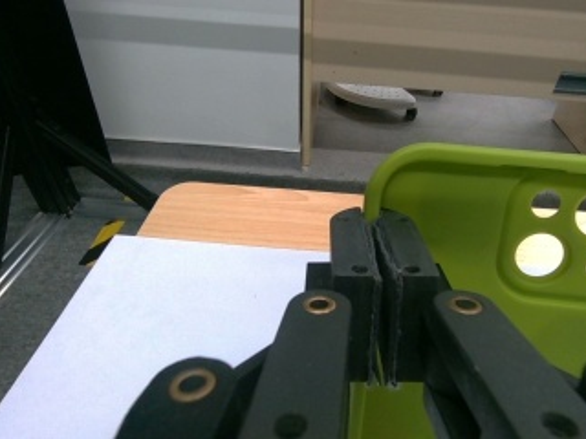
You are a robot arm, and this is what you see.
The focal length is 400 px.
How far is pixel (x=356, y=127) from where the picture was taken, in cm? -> roughly 174.4 centimeters
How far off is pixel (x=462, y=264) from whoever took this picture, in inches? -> roughly 4.0 inches
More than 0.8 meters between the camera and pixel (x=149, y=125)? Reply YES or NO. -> YES
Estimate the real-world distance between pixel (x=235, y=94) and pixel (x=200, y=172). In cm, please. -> roughly 32.4 centimeters
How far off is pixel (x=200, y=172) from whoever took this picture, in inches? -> roughly 58.4 inches
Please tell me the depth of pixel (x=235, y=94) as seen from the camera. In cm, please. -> roughly 132.6 centimeters
